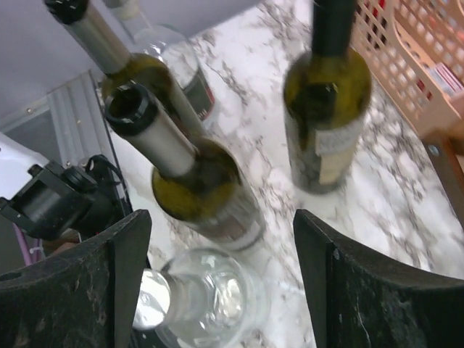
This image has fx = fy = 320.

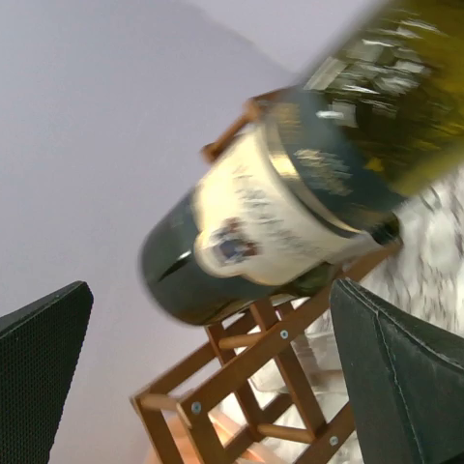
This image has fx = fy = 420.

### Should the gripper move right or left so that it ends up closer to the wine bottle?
right

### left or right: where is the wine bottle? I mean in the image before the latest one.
right

